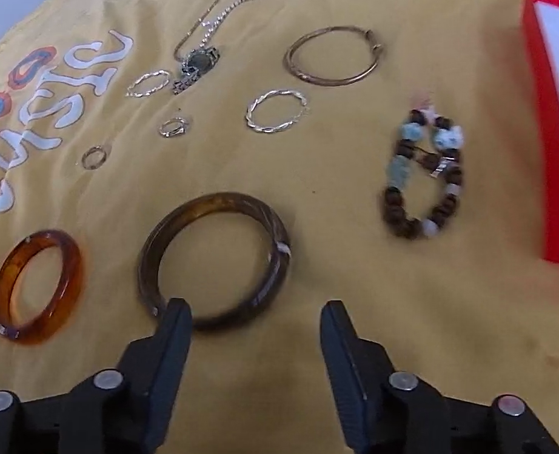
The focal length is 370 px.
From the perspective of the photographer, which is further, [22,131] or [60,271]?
[22,131]

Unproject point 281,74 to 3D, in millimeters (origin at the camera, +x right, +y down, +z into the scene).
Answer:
(2, -106, 246)

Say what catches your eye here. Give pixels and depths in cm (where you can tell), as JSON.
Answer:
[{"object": "dark brown bangle", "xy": [213, 260]}, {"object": "beaded bracelet", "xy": [425, 179]}, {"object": "yellow bedspread", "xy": [307, 407], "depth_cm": 13.4}, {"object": "red box", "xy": [550, 163], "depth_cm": 15.1}, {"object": "thin bangle", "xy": [335, 56]}]

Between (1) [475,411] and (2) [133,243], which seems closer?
(1) [475,411]

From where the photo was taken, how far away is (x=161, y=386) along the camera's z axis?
0.260ft

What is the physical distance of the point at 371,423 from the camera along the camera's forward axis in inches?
2.80

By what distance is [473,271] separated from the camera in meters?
0.147

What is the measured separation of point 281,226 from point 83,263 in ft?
0.382

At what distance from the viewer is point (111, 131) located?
0.256 metres

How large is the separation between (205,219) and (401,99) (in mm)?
135

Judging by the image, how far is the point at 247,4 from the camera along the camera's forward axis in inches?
12.11

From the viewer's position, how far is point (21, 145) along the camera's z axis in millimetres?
270

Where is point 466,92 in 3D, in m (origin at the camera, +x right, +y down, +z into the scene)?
(0.116, -0.081, 0.198)

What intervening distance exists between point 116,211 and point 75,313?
0.067m

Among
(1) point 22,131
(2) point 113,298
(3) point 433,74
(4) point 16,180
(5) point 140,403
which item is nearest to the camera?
(5) point 140,403

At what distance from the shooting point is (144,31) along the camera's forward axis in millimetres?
332

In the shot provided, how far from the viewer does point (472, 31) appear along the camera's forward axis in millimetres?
222

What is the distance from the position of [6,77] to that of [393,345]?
56.1 cm
